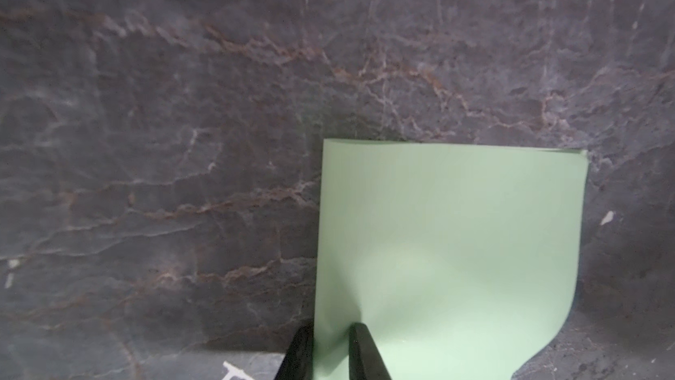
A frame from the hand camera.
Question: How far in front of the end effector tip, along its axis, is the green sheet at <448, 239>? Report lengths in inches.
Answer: 0.6 in.

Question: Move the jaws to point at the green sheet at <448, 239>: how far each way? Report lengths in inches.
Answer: Right: 1.6 in, up: 1.2 in.

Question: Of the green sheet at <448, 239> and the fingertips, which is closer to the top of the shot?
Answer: The green sheet at <448, 239>.

